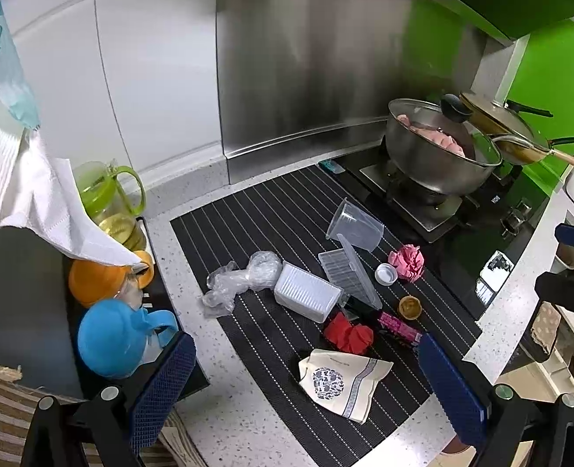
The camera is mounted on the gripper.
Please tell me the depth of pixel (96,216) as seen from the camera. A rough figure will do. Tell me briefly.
From the lens, pixel (96,216) is about 27 cm away.
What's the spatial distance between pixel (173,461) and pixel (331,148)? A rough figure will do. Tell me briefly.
In the real scene, pixel (173,461) and pixel (331,148) are separated by 60 cm, point to point.
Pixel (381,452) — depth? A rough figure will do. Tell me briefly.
Pixel (381,452) lies at roughly 22 cm from the camera.
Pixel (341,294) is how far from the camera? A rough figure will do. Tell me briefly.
The camera sees pixel (341,294) at a depth of 31 cm.
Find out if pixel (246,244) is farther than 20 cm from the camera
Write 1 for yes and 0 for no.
1
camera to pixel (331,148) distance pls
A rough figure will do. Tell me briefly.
Along the camera's viewing axis, pixel (331,148) is 57 cm out.
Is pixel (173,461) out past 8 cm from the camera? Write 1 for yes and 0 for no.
1
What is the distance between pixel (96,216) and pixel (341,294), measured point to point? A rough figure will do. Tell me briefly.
As the crow flies, pixel (96,216) to pixel (341,294) is 32 cm.
